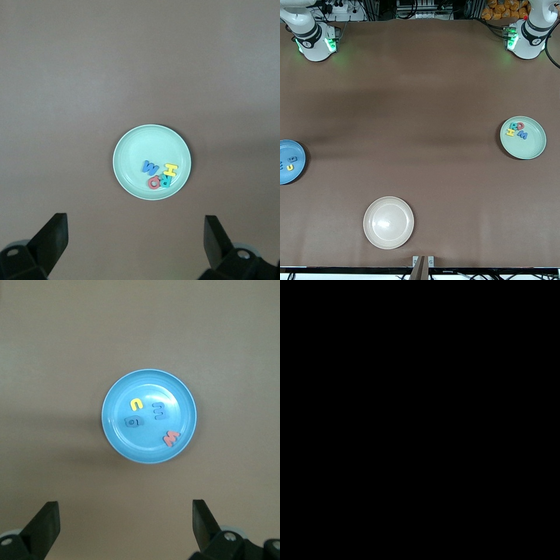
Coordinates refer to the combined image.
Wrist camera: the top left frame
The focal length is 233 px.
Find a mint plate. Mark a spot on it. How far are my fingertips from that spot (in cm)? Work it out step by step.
Where the fingertips would meet: at (136, 226), depth ≈ 16.4 cm
Mint plate: at (137, 147), depth ≈ 61.0 cm
Forward = object depth - fingertip depth = 61.0 - 16.4 = 44.6 cm
Right of the fingertips ≈ -2.7 cm
Down from the fingertips ≈ -4.0 cm
Distance = √(forward² + right² + down²) = √(44.6² + (-2.7)² + (-4.0)²) = 44.9 cm
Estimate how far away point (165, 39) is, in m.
0.563
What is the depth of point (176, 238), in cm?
65.0
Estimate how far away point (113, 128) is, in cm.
60.5
